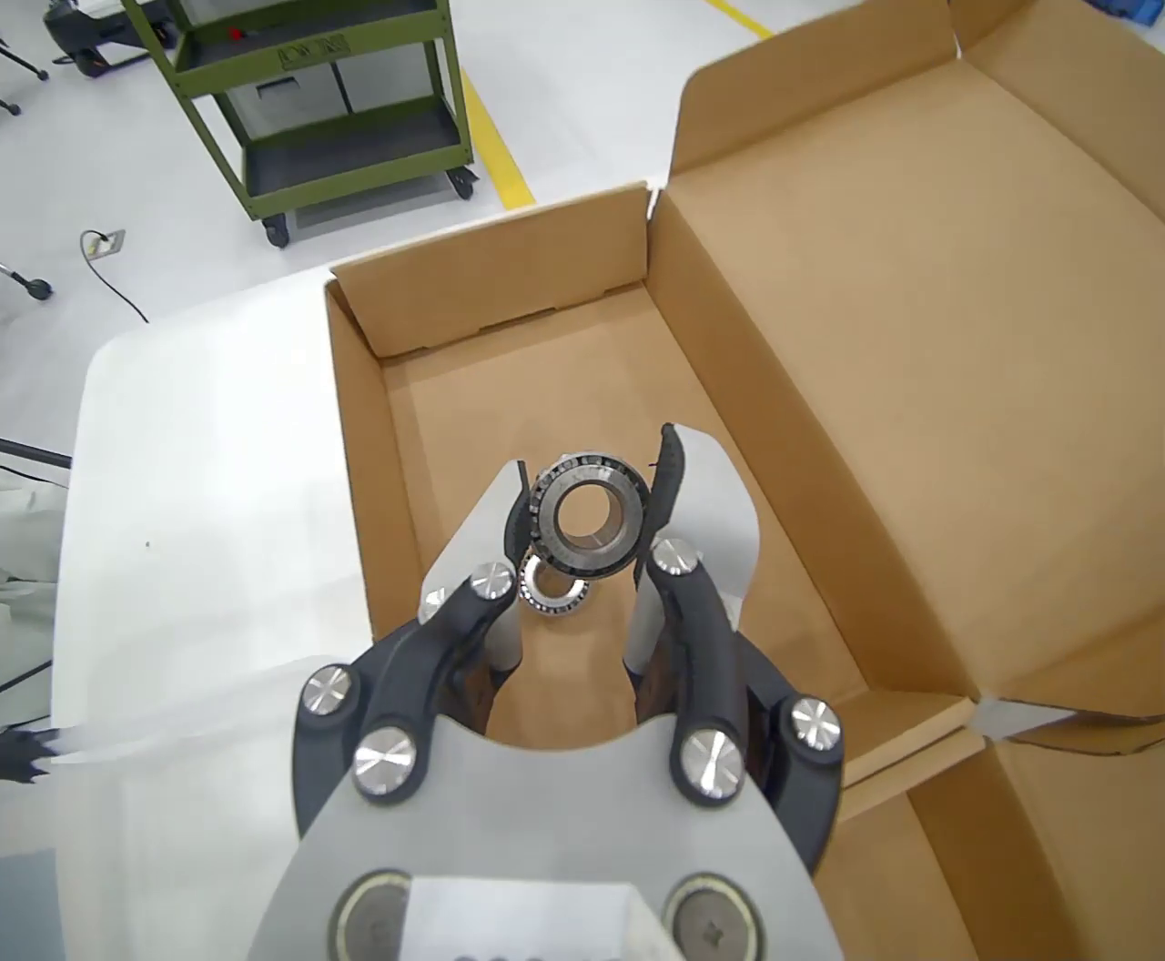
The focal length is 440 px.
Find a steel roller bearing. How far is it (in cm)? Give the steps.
Location: (596, 555)
Opposite edges: (575, 576), (596, 452)
Span in pixels = √((596 − 575)² + (576 − 452)²) = 126 px
Real span ≈ 3.6 cm
Distance from the camera = focal length × real span ÷ span in pixels = 440 × 3.6 ÷ 126 = 12.6 cm
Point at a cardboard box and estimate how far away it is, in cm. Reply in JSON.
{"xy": [892, 275], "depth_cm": 20.4}
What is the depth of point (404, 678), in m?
0.068
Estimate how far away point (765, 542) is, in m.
0.234
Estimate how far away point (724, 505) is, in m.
0.093
